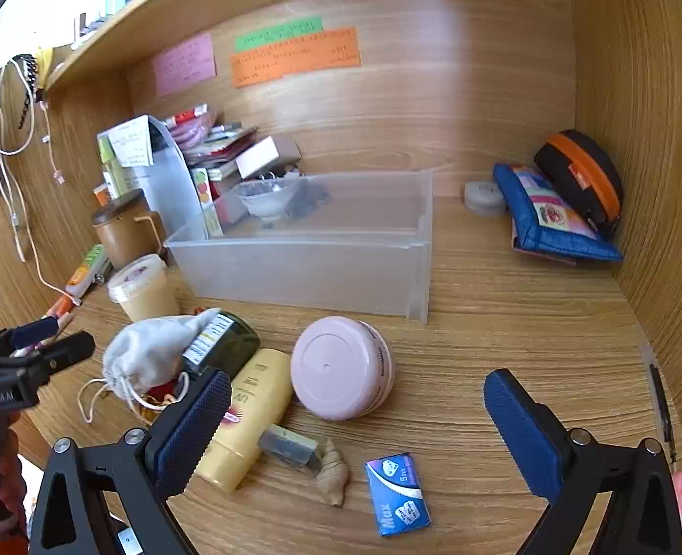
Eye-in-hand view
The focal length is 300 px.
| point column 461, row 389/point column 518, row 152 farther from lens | point column 518, row 152 |
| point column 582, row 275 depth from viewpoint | 25cm |
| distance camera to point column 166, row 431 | 6cm |
